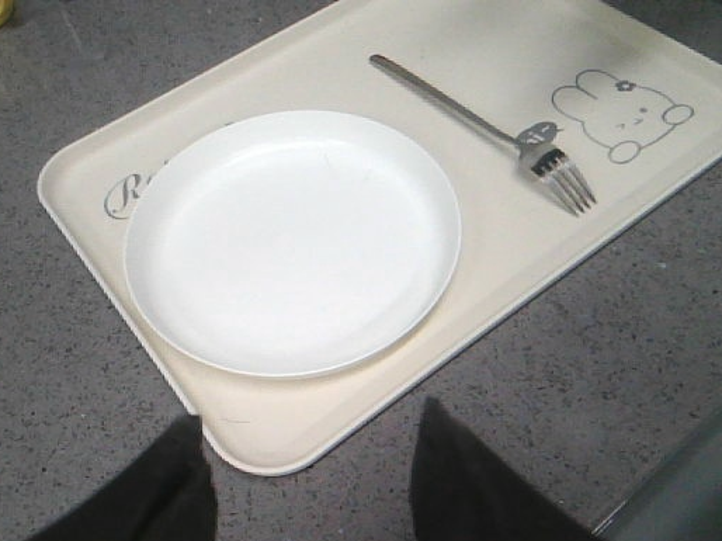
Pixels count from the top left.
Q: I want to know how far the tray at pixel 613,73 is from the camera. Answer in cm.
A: ~44cm.
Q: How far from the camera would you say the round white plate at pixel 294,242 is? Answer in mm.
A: ~388mm.
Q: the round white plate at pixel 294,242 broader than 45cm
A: No.
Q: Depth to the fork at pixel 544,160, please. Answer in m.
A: ~0.39m.
